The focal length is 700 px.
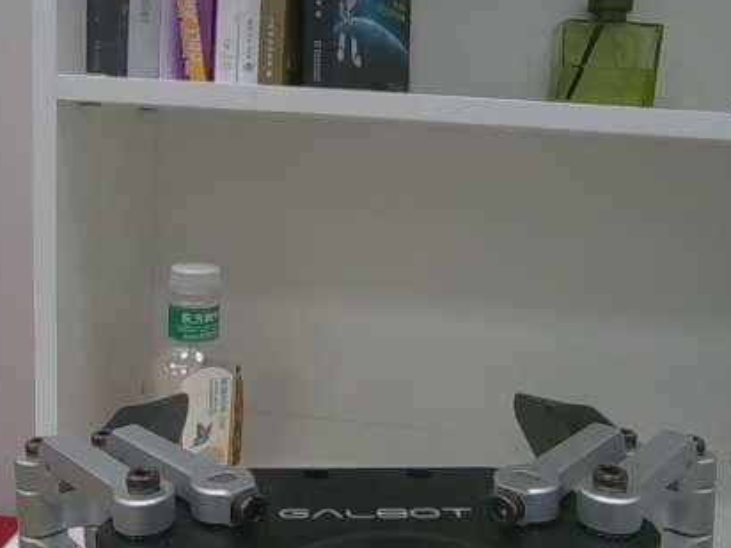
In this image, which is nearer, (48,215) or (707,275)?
(48,215)

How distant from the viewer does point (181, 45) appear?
0.519 metres

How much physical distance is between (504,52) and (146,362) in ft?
1.462

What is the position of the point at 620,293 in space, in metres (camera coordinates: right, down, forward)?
(0.254, 0.019, 0.721)

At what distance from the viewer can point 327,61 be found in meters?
0.508

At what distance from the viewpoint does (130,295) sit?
0.657 metres

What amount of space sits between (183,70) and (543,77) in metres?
0.350

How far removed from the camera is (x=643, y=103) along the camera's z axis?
645 mm

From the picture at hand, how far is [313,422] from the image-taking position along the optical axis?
741mm

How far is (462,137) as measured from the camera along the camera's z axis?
0.520 m

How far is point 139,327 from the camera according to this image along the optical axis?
0.691 metres

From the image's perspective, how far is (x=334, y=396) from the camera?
0.748 meters

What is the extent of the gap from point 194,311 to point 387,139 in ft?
0.909

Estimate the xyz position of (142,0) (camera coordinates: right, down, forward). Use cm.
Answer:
(-17.2, -21.1, 52.2)

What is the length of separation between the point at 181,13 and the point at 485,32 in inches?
11.80

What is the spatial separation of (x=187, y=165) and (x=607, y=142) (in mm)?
405

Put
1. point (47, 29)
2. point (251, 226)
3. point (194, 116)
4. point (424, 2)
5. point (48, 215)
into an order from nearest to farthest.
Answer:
1. point (47, 29)
2. point (48, 215)
3. point (194, 116)
4. point (424, 2)
5. point (251, 226)

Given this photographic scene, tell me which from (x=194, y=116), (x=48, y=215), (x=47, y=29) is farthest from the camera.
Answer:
(x=194, y=116)

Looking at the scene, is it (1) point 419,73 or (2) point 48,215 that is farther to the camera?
(1) point 419,73

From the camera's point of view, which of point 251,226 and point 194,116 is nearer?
point 194,116

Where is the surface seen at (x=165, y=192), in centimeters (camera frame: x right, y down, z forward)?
(-20.6, -8.4, 70.9)

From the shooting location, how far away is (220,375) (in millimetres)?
522

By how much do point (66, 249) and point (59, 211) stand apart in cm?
3.2
